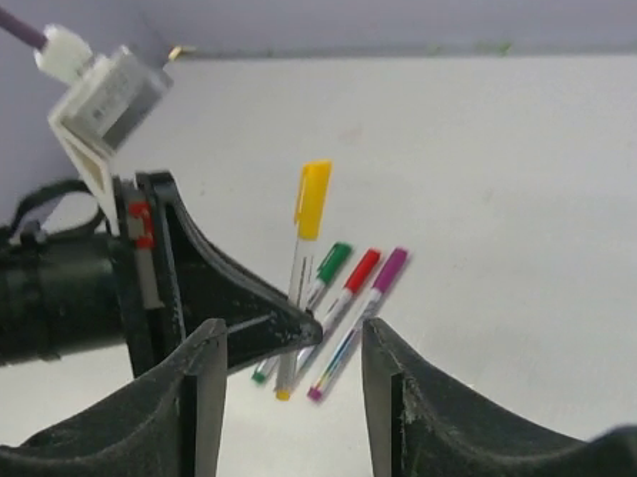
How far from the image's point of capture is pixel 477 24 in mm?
598

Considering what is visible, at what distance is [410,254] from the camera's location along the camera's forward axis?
46.8 centimetres

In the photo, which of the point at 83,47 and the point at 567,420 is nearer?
the point at 83,47

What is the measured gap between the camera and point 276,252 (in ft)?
1.725

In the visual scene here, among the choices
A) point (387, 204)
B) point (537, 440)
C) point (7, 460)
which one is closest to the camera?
point (7, 460)

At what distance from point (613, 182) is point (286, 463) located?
32.7 cm

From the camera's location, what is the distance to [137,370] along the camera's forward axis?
0.242 m

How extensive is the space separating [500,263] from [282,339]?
0.698ft

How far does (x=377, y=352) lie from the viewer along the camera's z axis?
0.117 m

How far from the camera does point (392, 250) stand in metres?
0.478

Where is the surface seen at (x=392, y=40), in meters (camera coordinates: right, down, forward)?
(0.084, -0.227, 0.663)

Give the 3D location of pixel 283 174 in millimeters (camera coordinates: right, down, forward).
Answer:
(-37, -65, 588)

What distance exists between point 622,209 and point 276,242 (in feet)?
0.946

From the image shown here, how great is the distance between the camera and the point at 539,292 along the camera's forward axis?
16.03 inches

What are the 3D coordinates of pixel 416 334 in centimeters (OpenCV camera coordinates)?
(7.3, 7.3, 42.3)

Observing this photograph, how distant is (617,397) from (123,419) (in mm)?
349

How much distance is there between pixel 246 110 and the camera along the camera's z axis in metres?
0.682

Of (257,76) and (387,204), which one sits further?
(257,76)

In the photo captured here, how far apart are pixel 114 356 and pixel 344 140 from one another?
31.4cm

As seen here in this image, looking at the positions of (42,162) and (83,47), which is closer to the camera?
(83,47)

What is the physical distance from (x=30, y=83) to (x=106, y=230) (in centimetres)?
55.9

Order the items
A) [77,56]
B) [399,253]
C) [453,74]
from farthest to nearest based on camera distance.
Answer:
[453,74], [399,253], [77,56]

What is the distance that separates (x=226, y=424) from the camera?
436mm
